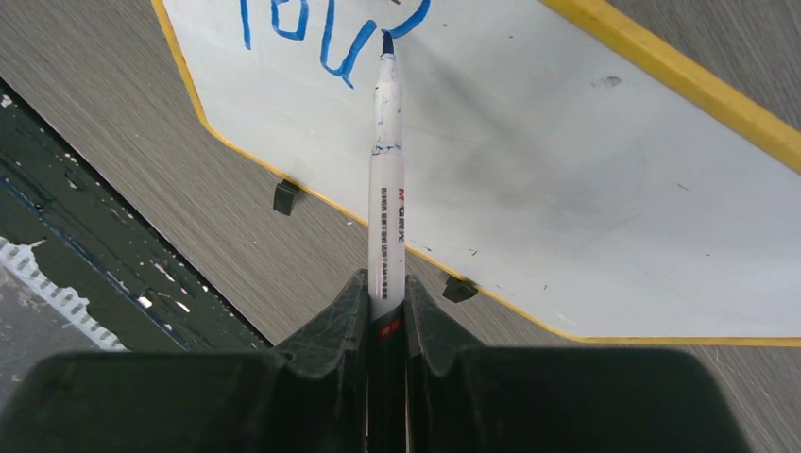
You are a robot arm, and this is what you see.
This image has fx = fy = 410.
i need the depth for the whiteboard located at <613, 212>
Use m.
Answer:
0.147 meters
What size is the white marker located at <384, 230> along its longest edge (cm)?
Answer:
7.9 centimeters
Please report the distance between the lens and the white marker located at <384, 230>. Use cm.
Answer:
11.3 centimeters
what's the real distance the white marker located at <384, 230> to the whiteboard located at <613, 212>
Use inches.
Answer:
3.5 inches
